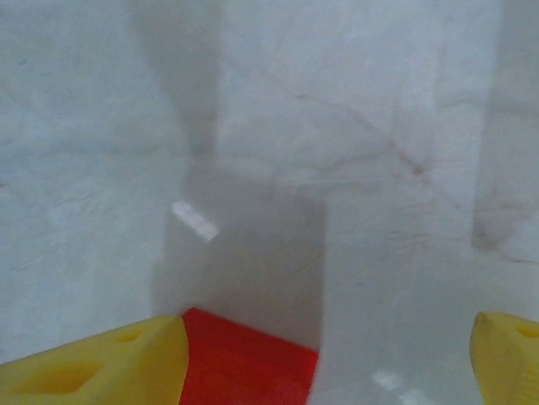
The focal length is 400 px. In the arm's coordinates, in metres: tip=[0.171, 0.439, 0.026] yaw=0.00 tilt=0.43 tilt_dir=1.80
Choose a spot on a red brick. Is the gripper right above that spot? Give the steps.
Red brick: pixel (244, 376)
Spot straight below the gripper: (332, 314)
Error right in the image: about -0.023 m
Error up in the image: about -0.015 m
Image right, in the arm's axes = (cos(yaw), sin(yaw)) = (cos(0.00), sin(0.00)) = (1.000, 0.000)
Image up, in the arm's axes = (-sin(yaw), cos(yaw)) = (0.000, 1.000)
Move = error right * image right + error up * image up = -0.023 * (1.000, 0.000) + (-0.015) * (0.000, 1.000) = (-0.023, -0.015) m
Target = tip + move = (0.171, 0.439) + (-0.023, -0.015) = (0.148, 0.424) m
Length of the move = sqrt((-0.023)^2 + (-0.015)^2) = 0.027 m
Lined up (within 0.02 m)? 0.027 >= 0.02, so no
